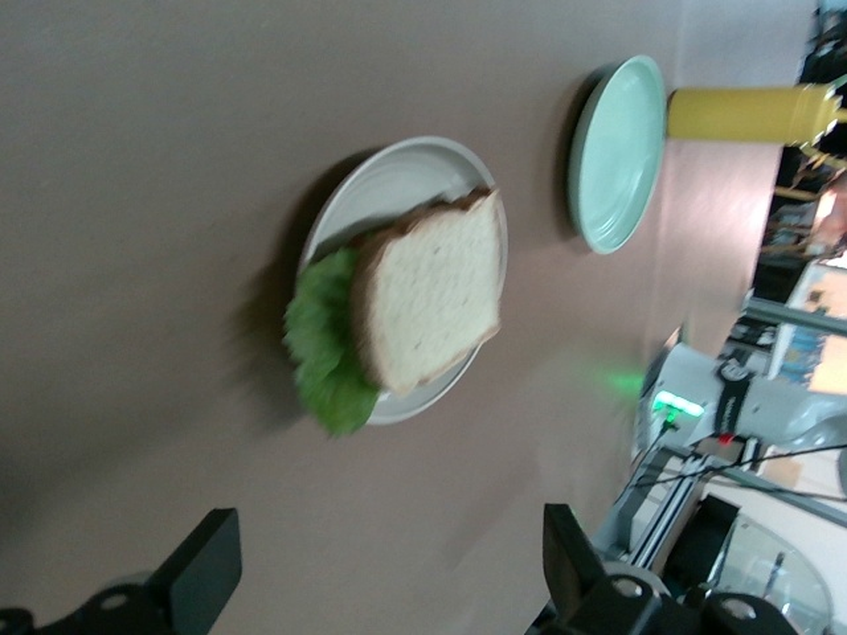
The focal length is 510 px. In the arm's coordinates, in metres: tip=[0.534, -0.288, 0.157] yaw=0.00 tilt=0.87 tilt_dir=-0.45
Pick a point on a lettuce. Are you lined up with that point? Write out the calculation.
Lettuce: pixel (336, 390)
Spot straight below the gripper: (176, 357)
Error right in the picture ≈ 0.068 m
Error up in the picture ≈ -0.034 m
Picture right, in the arm's axes = (cos(yaw), sin(yaw)) = (cos(0.00), sin(0.00)) = (1.000, 0.000)
Picture up, in the arm's axes = (-sin(yaw), cos(yaw)) = (0.000, 1.000)
Move = error right × picture right + error up × picture up = 0.068 × (1.000, 0.000) + (-0.034) × (0.000, 1.000) = (0.068, -0.034) m
Goal = tip + move = (0.534, -0.288) + (0.068, -0.034) = (0.602, -0.322) m
Distance to move = √(0.068² + (-0.034)²) = 0.076 m
Lined up (within 0.02 m)? 0.076 ≥ 0.02, so no
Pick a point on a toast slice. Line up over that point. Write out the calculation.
Toast slice: pixel (425, 291)
Spot straight below the gripper: (176, 357)
Error right in the picture ≈ 0.133 m
Error up in the picture ≈ 0.012 m
Picture right, in the arm's axes = (cos(yaw), sin(yaw)) = (cos(0.00), sin(0.00)) = (1.000, 0.000)
Picture up, in the arm's axes = (-sin(yaw), cos(yaw)) = (0.000, 1.000)
Move = error right × picture right + error up × picture up = 0.133 × (1.000, 0.000) + 0.012 × (0.000, 1.000) = (0.133, 0.012) m
Goal = tip + move = (0.534, -0.288) + (0.133, 0.012) = (0.667, -0.276) m
Distance to move = √(0.133² + 0.012²) = 0.134 m
Already lined up (within 0.02 m)? 0.134 ≥ 0.02, so no
